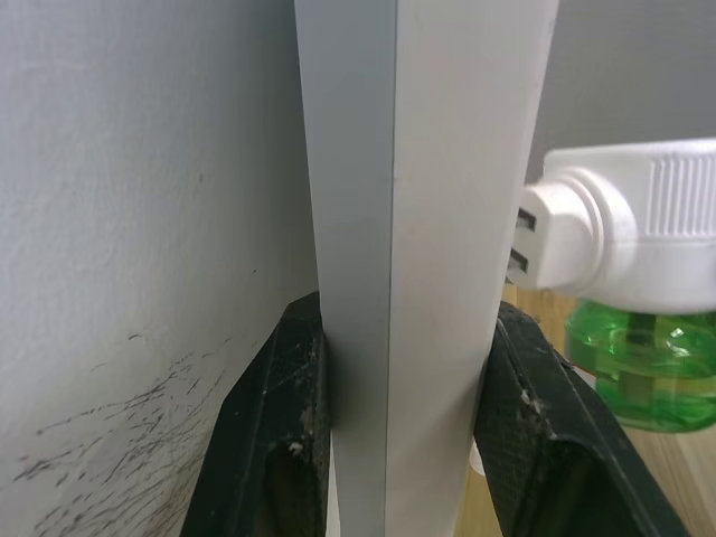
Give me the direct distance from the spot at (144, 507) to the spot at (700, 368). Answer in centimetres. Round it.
14 centimetres
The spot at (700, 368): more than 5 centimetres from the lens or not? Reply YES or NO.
YES
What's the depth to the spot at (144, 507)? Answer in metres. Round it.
0.09 metres
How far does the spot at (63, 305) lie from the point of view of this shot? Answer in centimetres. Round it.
7 centimetres
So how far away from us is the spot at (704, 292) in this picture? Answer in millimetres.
97 millimetres
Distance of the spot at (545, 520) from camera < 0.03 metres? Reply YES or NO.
NO
